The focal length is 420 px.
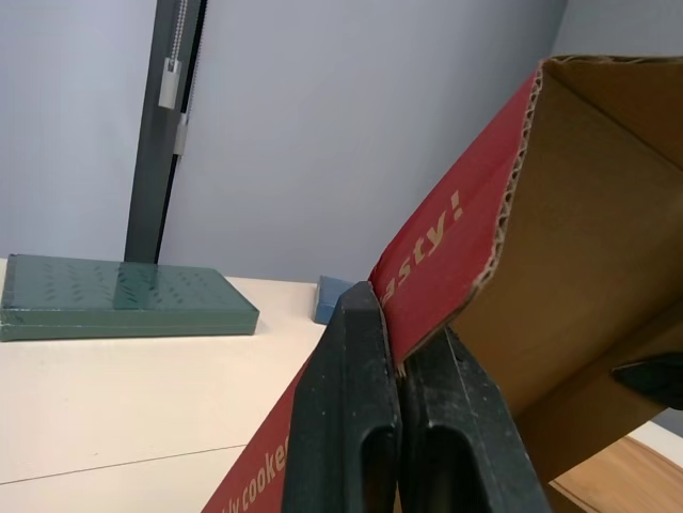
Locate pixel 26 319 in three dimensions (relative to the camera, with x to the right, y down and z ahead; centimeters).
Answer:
(-26.8, 5.4, 35.5)

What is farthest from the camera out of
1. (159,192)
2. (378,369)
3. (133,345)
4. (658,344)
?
(159,192)

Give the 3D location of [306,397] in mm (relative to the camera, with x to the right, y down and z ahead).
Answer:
(-5, 21, 62)

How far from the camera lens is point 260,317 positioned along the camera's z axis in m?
0.555

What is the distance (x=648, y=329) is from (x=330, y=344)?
236 mm

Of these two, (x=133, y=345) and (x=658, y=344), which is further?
(x=133, y=345)

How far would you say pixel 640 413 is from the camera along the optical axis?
0.769 feet

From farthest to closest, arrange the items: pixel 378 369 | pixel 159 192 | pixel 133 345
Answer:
1. pixel 159 192
2. pixel 133 345
3. pixel 378 369

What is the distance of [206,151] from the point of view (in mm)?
826

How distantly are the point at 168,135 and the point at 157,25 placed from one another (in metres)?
0.178

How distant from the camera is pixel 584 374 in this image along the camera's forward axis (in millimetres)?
250

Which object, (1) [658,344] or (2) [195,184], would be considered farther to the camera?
(2) [195,184]

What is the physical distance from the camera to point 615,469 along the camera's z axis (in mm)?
399

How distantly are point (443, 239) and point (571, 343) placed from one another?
0.193 m

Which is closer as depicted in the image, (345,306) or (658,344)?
(345,306)

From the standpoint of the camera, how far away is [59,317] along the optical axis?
1.212 ft

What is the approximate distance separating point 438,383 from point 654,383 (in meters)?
0.230

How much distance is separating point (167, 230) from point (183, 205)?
5.9 cm

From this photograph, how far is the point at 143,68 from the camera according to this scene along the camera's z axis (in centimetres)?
70.7

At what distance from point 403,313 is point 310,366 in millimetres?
18

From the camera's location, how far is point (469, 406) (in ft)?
0.197

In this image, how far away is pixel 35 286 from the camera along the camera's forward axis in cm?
40.2

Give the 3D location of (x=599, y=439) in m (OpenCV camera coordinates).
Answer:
(0.155, 0.110, 0.250)
